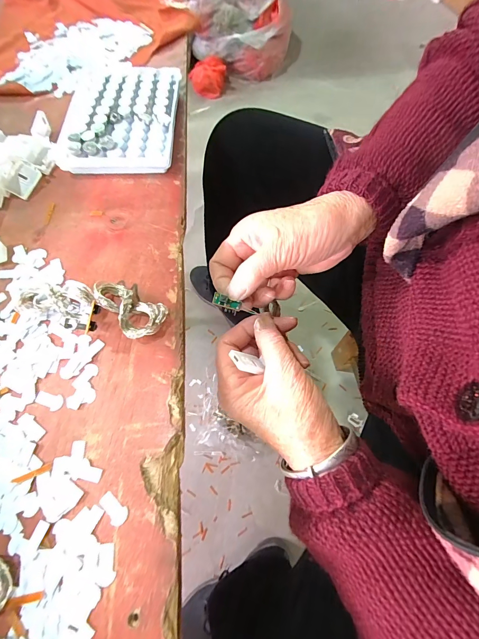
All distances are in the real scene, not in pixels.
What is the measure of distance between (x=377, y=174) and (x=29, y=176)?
0.280 m

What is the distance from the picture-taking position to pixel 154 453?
17.9 cm

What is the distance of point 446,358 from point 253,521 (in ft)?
1.945

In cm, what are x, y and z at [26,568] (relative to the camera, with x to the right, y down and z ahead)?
(-10.8, 12.6, 15.8)

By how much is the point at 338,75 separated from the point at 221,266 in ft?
4.534

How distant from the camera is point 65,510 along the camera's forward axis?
16.9 centimetres

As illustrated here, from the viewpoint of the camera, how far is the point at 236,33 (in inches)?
42.81

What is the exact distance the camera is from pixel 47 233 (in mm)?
248

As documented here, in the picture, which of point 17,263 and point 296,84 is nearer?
point 17,263

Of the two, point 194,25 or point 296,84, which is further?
point 296,84

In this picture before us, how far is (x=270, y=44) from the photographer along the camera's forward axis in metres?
1.127

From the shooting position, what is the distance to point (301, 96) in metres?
1.188

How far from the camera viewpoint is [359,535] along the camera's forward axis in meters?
0.173

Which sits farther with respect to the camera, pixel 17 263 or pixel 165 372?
pixel 17 263

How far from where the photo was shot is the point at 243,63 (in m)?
1.154

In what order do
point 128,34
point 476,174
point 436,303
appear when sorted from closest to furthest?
point 476,174, point 436,303, point 128,34

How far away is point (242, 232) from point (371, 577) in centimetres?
23.7

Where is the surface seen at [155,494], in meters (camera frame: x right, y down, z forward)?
(-0.046, 0.096, 0.172)

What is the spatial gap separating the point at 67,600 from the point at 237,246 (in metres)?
0.237

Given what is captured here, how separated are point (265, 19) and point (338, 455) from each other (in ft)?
4.653

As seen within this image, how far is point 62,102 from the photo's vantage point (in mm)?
315

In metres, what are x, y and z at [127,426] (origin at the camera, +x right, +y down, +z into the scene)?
(-0.067, 0.064, 0.186)

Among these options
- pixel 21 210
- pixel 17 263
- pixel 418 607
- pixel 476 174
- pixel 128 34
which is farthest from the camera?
pixel 128 34
